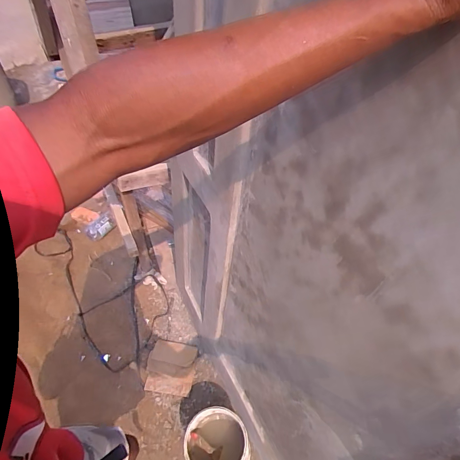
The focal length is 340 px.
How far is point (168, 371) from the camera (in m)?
1.213
